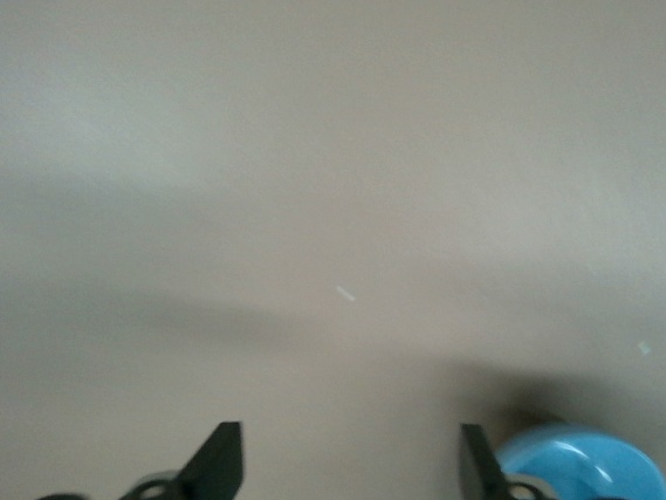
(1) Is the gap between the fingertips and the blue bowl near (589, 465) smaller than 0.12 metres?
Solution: no
